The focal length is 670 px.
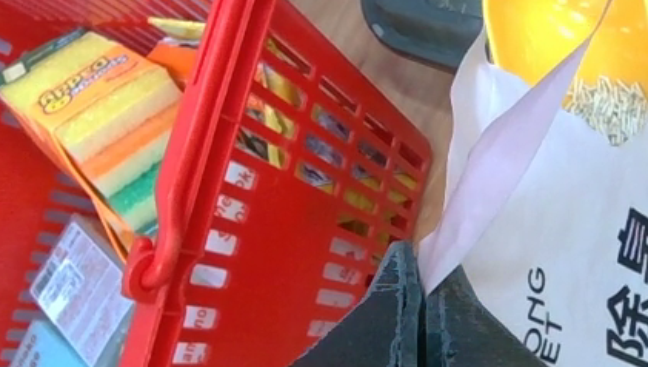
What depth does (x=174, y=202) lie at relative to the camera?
263 millimetres

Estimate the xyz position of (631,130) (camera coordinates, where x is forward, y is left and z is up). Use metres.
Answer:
(0.194, -0.095, 0.016)

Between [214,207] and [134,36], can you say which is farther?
[134,36]

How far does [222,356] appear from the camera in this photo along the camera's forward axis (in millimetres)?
316

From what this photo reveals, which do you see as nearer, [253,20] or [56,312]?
[253,20]

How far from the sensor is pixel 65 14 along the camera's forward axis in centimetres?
47.1

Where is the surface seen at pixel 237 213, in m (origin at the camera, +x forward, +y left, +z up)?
(0.309, 0.037, -0.013)

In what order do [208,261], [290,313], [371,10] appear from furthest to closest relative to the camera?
1. [371,10]
2. [290,313]
3. [208,261]

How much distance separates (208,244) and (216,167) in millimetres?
38

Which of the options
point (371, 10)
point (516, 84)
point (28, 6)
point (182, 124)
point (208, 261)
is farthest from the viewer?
point (28, 6)

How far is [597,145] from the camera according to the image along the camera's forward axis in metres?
0.187

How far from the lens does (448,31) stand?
1.291 ft

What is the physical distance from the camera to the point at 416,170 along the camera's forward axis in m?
0.450

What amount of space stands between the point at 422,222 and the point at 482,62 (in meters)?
0.294

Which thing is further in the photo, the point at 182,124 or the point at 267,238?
the point at 267,238

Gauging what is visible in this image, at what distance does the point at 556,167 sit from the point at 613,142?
2.6 centimetres

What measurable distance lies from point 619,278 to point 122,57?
0.338 meters

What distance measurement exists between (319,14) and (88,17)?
19.3cm

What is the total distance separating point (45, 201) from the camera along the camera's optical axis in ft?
1.779

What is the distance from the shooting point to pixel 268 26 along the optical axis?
286 millimetres

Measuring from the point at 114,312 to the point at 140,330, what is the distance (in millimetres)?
219

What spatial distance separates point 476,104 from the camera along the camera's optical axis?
0.173m

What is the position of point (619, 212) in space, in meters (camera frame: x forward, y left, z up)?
(0.187, -0.088, -0.008)
